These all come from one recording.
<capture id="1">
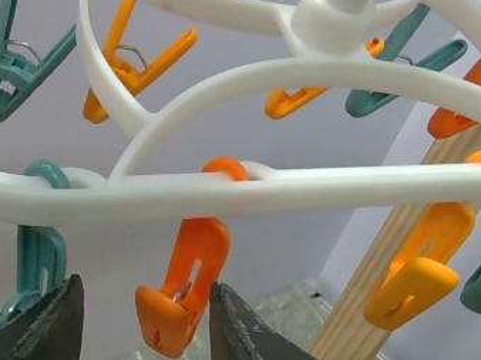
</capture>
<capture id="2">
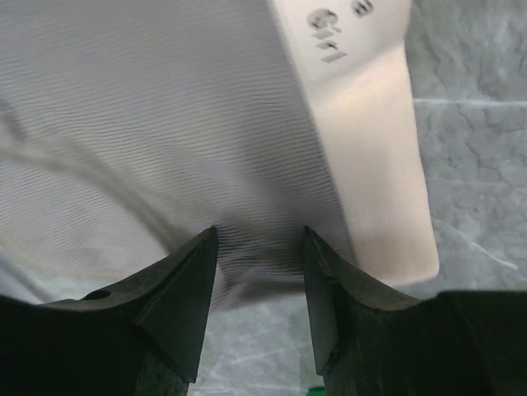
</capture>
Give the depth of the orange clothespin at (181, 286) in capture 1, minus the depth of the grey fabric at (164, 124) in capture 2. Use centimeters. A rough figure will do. 4
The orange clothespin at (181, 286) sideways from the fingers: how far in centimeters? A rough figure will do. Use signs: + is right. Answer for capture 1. 1
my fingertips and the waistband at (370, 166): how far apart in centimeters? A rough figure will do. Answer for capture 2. 6
